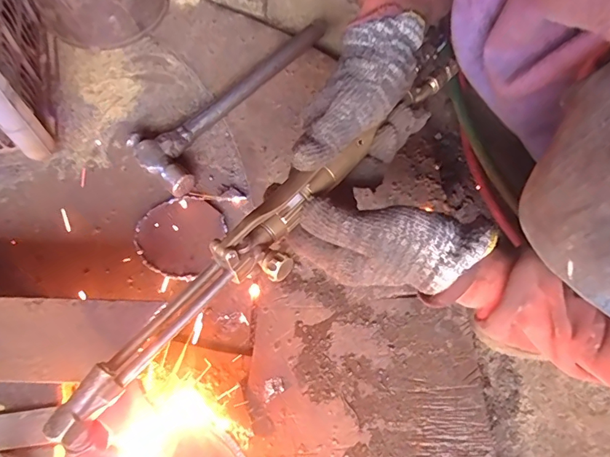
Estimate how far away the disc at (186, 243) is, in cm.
50.6
